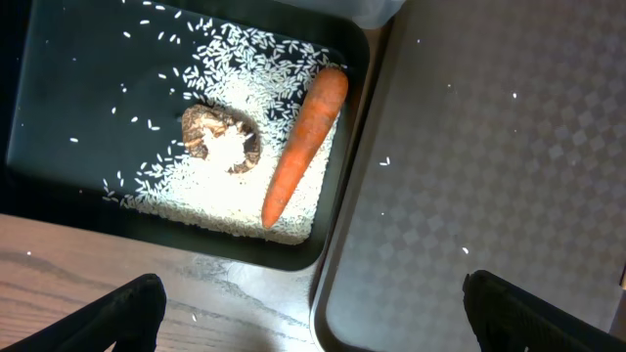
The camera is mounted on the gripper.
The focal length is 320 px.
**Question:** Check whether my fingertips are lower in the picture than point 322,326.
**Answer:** no

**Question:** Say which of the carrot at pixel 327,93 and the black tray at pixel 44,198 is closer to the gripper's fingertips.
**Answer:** the carrot

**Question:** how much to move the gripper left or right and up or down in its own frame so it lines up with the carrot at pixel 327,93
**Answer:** right: 9 mm, then up: 25 mm

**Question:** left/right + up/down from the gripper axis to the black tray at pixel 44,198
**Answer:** left: 216 mm, then down: 55 mm

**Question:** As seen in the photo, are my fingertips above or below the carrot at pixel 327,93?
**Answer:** below

